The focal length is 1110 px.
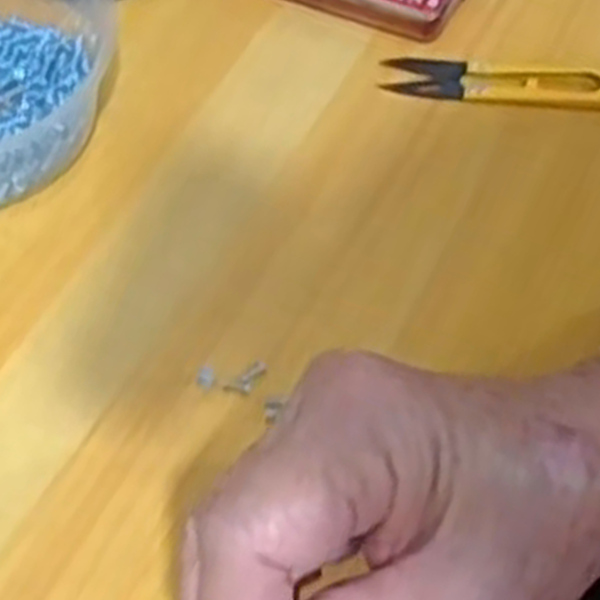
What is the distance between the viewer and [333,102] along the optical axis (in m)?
0.513

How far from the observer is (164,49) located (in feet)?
1.777

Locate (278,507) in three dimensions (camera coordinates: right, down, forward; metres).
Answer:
(-0.005, 0.046, 0.249)

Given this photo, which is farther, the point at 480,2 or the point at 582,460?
the point at 480,2

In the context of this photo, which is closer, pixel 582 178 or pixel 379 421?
pixel 379 421

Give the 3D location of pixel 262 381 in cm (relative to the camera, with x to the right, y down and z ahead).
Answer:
(-1.4, 3.1, 42.4)

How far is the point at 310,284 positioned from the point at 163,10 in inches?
7.61

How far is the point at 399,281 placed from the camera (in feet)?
1.461

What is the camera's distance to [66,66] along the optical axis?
50.2 cm

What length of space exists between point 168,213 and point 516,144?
0.157 meters

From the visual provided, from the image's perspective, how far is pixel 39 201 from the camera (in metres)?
0.482

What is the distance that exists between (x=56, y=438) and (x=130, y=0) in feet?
0.812

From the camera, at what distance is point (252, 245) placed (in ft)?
1.506

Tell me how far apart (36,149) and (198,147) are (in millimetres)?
73

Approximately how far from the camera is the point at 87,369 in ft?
1.414

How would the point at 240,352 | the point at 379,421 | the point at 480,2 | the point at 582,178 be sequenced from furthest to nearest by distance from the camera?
the point at 480,2 → the point at 582,178 → the point at 240,352 → the point at 379,421

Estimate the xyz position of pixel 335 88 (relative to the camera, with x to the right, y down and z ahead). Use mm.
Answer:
(16, -98, 519)

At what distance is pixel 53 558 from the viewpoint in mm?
383

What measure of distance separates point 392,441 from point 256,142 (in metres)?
0.268

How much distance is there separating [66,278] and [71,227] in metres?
0.028

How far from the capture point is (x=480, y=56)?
0.525m

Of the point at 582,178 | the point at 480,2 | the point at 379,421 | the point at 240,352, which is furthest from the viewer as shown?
the point at 480,2
